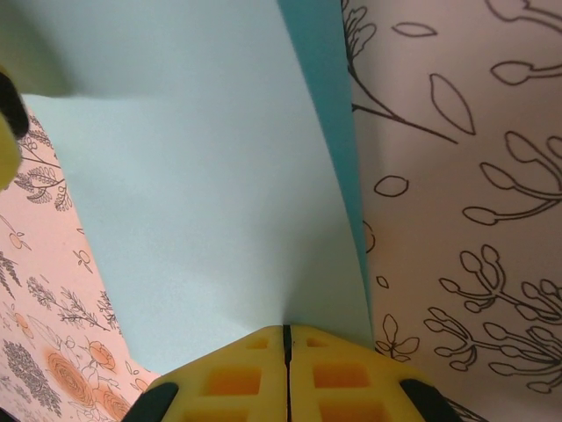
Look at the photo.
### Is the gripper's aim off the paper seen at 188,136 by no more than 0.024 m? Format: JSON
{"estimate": false}

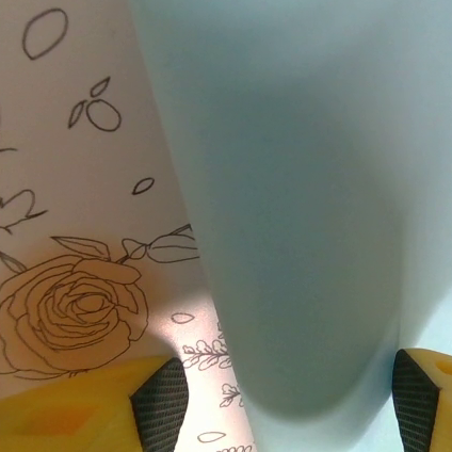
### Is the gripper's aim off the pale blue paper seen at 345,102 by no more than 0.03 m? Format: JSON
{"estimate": false}

